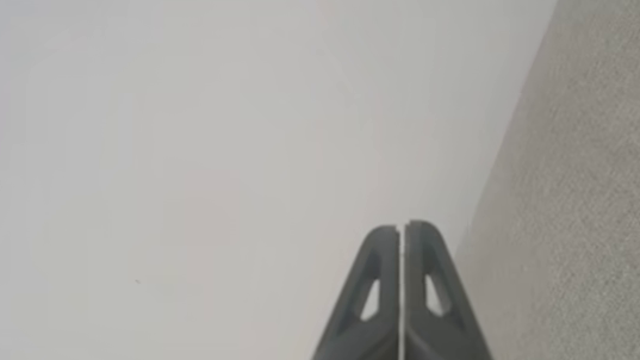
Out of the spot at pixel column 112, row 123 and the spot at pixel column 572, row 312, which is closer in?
The spot at pixel column 572, row 312.

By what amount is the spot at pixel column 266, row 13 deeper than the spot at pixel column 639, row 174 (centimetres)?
28.8 cm.

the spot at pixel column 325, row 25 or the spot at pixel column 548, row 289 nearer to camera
The spot at pixel column 548, row 289.

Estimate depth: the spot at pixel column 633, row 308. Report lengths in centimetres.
21.7 cm.

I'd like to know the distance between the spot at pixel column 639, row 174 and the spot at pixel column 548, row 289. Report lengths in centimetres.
8.9 cm.

